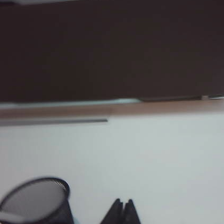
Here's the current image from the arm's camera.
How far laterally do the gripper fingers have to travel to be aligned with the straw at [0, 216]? left: 17.8 cm
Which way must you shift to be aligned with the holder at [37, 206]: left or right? left
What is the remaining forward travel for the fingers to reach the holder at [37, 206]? approximately 15.6 cm
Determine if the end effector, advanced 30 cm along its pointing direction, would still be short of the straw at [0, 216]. nope
